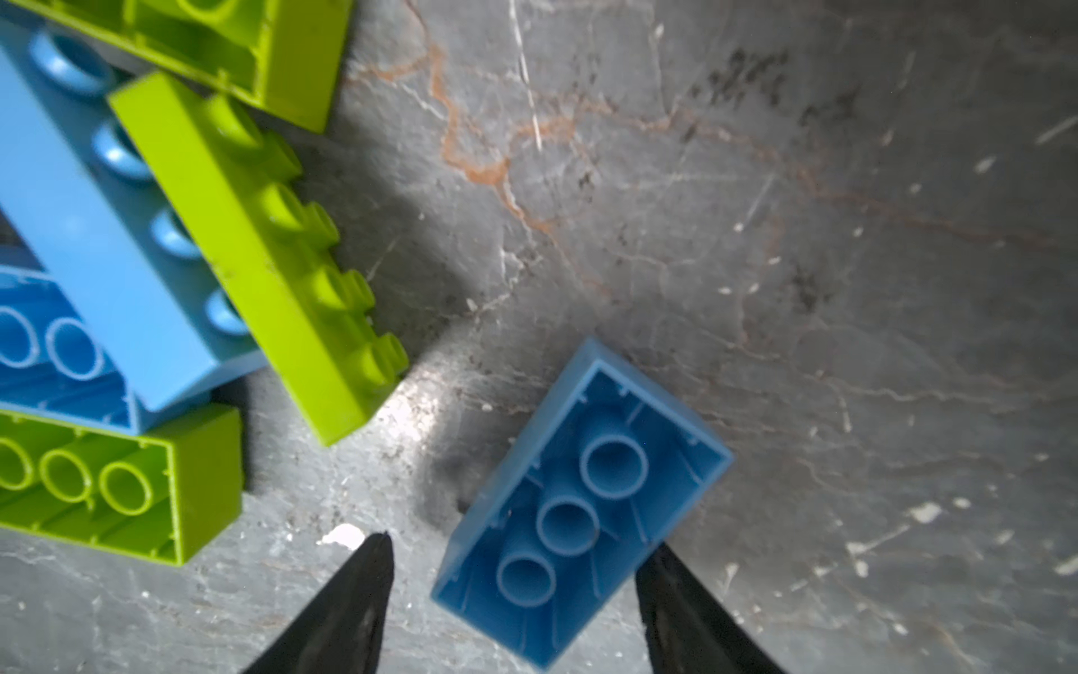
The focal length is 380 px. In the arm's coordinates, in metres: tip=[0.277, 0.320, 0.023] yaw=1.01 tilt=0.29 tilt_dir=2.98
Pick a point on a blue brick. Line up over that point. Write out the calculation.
Blue brick: pixel (84, 204)
Going straight down, the gripper lands at: (519, 520)
Gap right in the image: about -0.072 m
Gap up in the image: about 0.077 m
Image right, in the arm's axes = (cos(yaw), sin(yaw)) = (cos(1.01), sin(1.01)) = (0.532, 0.847)
Image up, in the arm's axes = (-sin(yaw), cos(yaw)) = (-0.847, 0.532)
Move = gap right * image right + gap up * image up = -0.072 * (0.532, 0.847) + 0.077 * (-0.847, 0.532) = (-0.104, -0.020) m
New position = tip + move = (0.277, 0.320) + (-0.104, -0.020) = (0.173, 0.300) m
Length of the move = sqrt((-0.104)^2 + (-0.020)^2) = 0.106 m
Lined up before the move (within 0.02 m)? 0.106 >= 0.02, so no
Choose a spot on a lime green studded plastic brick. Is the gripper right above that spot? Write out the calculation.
Lime green studded plastic brick: pixel (222, 167)
Going straight down, the gripper lands at: (519, 520)
Gap right in the image: about -0.047 m
Gap up in the image: about 0.083 m
Image right, in the arm's axes = (cos(yaw), sin(yaw)) = (cos(1.01), sin(1.01)) = (0.532, 0.847)
Image up, in the arm's axes = (-sin(yaw), cos(yaw)) = (-0.847, 0.532)
Move = gap right * image right + gap up * image up = -0.047 * (0.532, 0.847) + 0.083 * (-0.847, 0.532) = (-0.095, 0.004) m
New position = tip + move = (0.277, 0.320) + (-0.095, 0.004) = (0.182, 0.324) m
Length of the move = sqrt((-0.095)^2 + 0.004^2) = 0.095 m
Lined up (within 0.02 m)? 0.095 >= 0.02, so no
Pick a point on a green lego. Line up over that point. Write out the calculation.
Green lego: pixel (260, 50)
Going straight down, the gripper lands at: (519, 520)
Gap right in the image: about -0.041 m
Gap up in the image: about 0.102 m
Image right, in the arm's axes = (cos(yaw), sin(yaw)) = (cos(1.01), sin(1.01)) = (0.532, 0.847)
Image up, in the arm's axes = (-sin(yaw), cos(yaw)) = (-0.847, 0.532)
Move = gap right * image right + gap up * image up = -0.041 * (0.532, 0.847) + 0.102 * (-0.847, 0.532) = (-0.108, 0.020) m
New position = tip + move = (0.277, 0.320) + (-0.108, 0.020) = (0.169, 0.340) m
Length of the move = sqrt((-0.108)^2 + 0.020^2) = 0.110 m
Lined up before the move (within 0.02 m)? 0.110 >= 0.02, so no
